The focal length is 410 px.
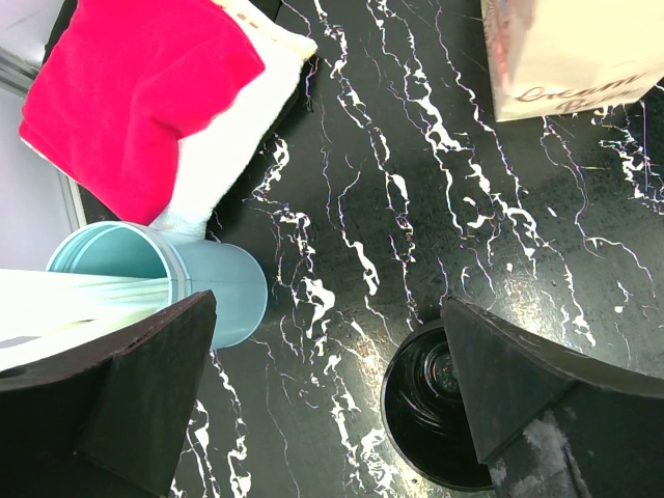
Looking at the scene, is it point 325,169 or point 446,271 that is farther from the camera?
point 325,169

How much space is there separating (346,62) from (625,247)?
1.001ft

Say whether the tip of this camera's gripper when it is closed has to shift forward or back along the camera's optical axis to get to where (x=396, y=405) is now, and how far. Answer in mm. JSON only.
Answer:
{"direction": "forward", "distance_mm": 90}

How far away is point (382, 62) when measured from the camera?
1.300 feet

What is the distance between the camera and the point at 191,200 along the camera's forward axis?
1.284 ft

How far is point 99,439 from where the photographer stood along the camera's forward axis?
77mm

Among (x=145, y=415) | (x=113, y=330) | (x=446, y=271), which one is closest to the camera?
(x=145, y=415)

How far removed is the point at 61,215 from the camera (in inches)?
19.42

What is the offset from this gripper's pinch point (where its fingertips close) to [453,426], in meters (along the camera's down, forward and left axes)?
(0.099, 0.123, -0.083)

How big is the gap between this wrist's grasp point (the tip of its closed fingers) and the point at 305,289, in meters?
0.248

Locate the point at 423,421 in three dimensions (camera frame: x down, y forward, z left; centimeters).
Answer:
(10.9, 25.9, -5.8)

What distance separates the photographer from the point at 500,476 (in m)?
0.100

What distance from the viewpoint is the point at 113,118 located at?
1.318 ft

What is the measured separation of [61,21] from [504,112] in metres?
0.491

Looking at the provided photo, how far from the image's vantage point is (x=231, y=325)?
0.352m

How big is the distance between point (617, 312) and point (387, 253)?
0.197m

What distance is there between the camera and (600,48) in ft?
0.797

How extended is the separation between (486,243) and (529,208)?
0.158ft

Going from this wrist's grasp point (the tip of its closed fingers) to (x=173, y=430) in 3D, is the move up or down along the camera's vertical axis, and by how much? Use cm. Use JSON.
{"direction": "down", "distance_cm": 3.1}

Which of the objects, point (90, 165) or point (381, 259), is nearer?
point (381, 259)

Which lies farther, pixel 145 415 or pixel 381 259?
pixel 381 259

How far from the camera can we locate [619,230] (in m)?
0.335

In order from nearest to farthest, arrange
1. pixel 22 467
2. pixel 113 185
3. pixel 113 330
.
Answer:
pixel 22 467
pixel 113 330
pixel 113 185

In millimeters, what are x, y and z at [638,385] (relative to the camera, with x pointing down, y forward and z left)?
(23, 69, -53)

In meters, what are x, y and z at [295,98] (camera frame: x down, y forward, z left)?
(-0.158, 0.411, 0.039)

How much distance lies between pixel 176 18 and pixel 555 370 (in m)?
0.441

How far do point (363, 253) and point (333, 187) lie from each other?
2.84 inches
